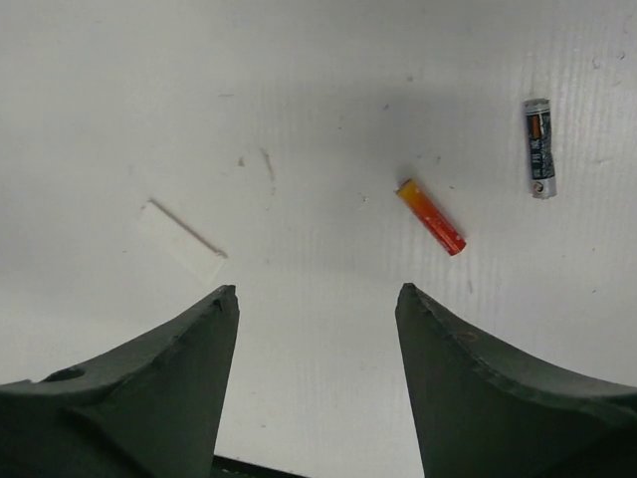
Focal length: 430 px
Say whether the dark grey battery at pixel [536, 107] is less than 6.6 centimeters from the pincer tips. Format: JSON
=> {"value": false}
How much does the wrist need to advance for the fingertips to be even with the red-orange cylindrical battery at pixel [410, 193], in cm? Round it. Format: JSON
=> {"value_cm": 7}
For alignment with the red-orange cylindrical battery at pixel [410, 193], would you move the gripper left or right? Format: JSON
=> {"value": "right"}
